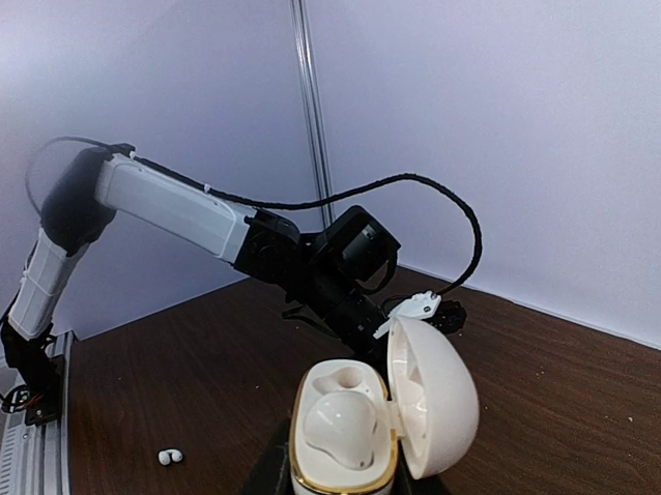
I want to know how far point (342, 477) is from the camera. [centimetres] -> 6.3 centimetres
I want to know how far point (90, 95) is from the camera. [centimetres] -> 56.9 centimetres
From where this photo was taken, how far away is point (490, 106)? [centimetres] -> 50.6 centimetres
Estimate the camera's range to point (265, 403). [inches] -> 16.4 inches
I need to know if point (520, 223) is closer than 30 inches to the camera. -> yes
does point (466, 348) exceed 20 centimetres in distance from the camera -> yes
